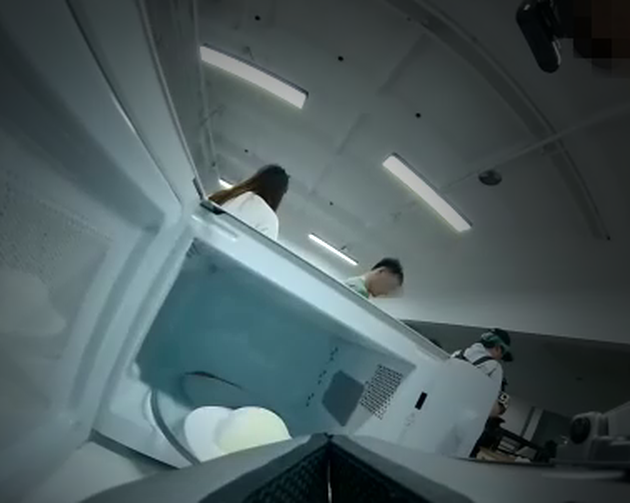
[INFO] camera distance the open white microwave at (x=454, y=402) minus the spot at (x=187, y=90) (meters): -3.27
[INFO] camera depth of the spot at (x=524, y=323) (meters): 2.38
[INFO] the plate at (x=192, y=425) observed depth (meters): 0.19
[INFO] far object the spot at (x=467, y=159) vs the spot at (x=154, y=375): spot at (x=467, y=159)
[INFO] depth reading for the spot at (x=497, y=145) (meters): 2.38
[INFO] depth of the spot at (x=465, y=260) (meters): 3.74
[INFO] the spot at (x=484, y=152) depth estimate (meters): 2.55
